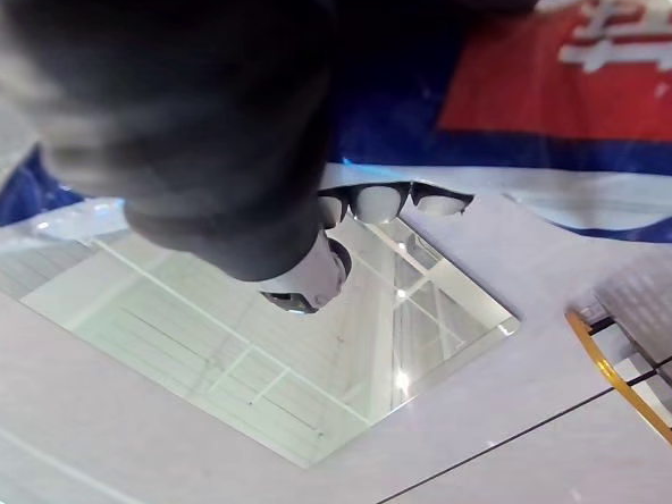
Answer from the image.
Prompt: What's the distance from my viewpoint to the tube at x=619, y=103 in centimetres? Round it.
Response: 6 cm

Prompt: How far is the tube at x=619, y=103 located from pixel x=510, y=87 in centimetres? Round it.
Response: 2 cm

Prompt: Roughly how much farther back than pixel x=458, y=131 is pixel x=355, y=193 in centimetres? Round it.
Response: 5 cm

Prompt: Pixel x=120, y=405 vs pixel x=553, y=182: how much deeper into the scene is the first in centimetres? Round it.
Response: 72 cm

Prompt: Report the depth value at pixel x=450, y=255. Answer in centimetres. Round it.
Response: 49 cm

Prompt: Report the depth value at pixel x=198, y=233. Answer in centimetres. Round it.
Response: 7 cm

Prompt: depth of pixel x=510, y=87
Answer in centimetres. Round it.
Response: 6 cm

